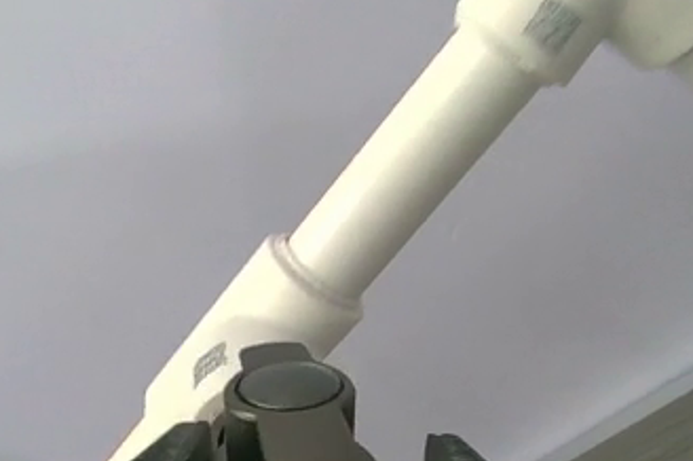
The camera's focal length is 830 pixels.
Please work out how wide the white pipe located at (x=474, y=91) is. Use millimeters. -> 25 mm
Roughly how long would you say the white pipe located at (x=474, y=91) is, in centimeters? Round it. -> 7 cm
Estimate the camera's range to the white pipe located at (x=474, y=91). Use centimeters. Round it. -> 21 cm
